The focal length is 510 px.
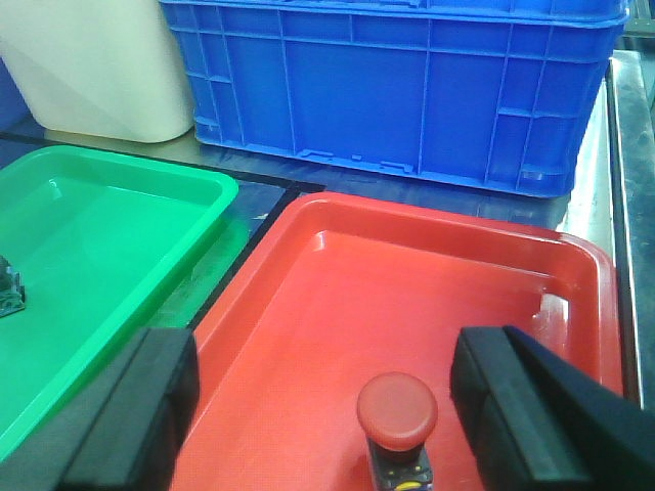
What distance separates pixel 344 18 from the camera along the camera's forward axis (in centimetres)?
44.0

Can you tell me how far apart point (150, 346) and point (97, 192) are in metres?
0.481

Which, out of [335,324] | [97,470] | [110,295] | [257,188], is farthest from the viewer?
[257,188]

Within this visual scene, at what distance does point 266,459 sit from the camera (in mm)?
300

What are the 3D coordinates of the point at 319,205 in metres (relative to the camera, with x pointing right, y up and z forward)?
(-0.008, 0.021, 0.447)

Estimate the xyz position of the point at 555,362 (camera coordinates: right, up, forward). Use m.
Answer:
(0.041, -0.024, 0.092)

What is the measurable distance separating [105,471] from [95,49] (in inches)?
21.70

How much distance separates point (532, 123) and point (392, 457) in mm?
311

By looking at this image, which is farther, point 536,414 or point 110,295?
point 110,295

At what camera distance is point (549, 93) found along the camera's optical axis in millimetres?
416

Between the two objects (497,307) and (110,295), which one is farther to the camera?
(110,295)

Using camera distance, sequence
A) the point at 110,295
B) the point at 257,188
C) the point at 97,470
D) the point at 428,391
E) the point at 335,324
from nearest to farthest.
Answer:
the point at 97,470
the point at 428,391
the point at 335,324
the point at 110,295
the point at 257,188

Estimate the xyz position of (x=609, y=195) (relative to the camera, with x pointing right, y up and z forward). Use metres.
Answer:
(0.257, 0.031, 0.468)

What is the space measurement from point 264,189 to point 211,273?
126mm

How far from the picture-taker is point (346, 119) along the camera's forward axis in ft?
1.658

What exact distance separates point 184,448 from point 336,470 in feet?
0.306

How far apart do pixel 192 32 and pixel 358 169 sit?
21.5 centimetres

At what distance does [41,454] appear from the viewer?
71 millimetres

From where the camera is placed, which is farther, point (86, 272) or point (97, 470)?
point (86, 272)

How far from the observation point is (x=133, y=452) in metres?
0.074

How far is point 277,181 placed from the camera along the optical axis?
0.532 metres

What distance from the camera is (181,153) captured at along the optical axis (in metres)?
0.587

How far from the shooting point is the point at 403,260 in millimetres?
423
